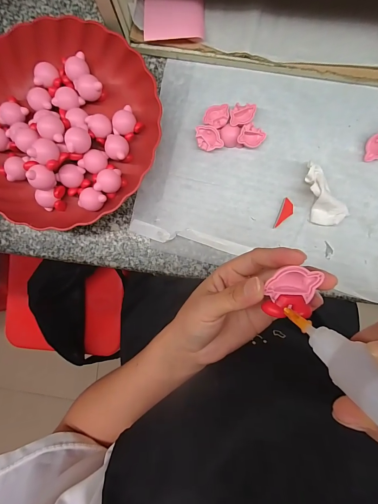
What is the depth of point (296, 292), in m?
0.172
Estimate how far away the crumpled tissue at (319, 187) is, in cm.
32.9
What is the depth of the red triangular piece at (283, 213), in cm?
34.2
